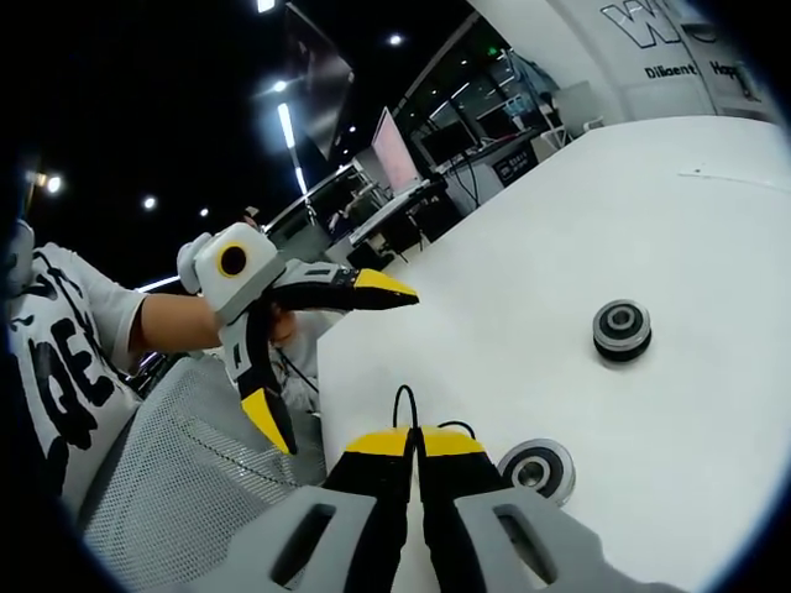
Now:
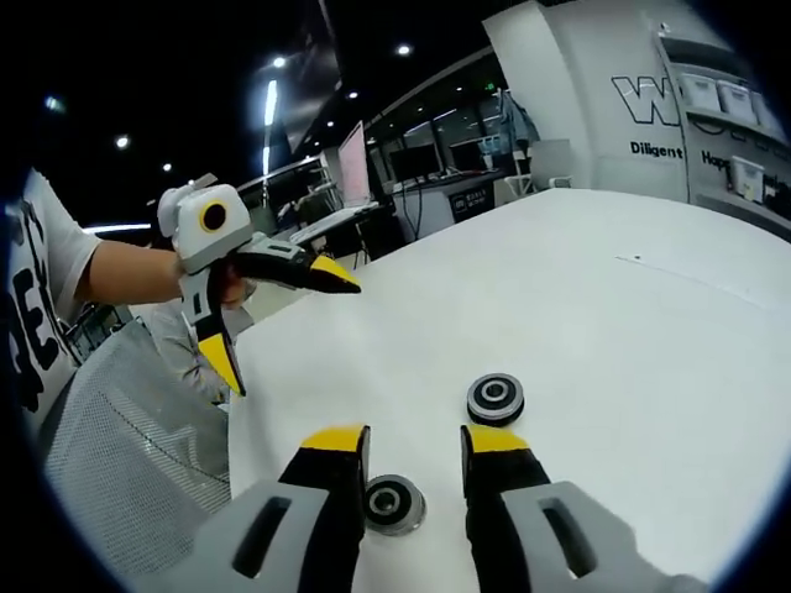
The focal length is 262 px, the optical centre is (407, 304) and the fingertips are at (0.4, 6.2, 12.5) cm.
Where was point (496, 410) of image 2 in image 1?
[626, 339]
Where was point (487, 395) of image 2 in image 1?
[614, 324]
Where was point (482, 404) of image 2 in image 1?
[611, 335]
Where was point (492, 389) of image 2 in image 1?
[618, 317]
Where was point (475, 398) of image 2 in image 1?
[602, 330]
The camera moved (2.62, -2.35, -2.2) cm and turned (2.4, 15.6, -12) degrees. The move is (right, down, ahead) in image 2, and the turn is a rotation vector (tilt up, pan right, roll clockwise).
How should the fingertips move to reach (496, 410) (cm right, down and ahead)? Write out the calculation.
In image 1: (626, 339)
Lens distortion: too large to triangulate
Depth ≈ 16.1 cm
Right of the camera ≈ 6.0 cm
Down from the camera ≈ 7.3 cm
Offset = (right, down, depth) − fingertips = (6.0, 7.3, 16.1) − (0.4, 6.2, 12.5) = (5.6, 1.1, 3.6) cm
Between the fingers? no
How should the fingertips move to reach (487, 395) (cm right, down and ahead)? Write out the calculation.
In image 1: (614, 324)
Lens distortion: too large to triangulate
Depth ≈ 17.1 cm
Right of the camera ≈ 5.6 cm
Down from the camera ≈ 6.5 cm
Offset = (right, down, depth) − fingertips = (5.6, 6.5, 17.1) − (0.4, 6.2, 12.5) = (5.2, 0.3, 4.6) cm
Between the fingers? no
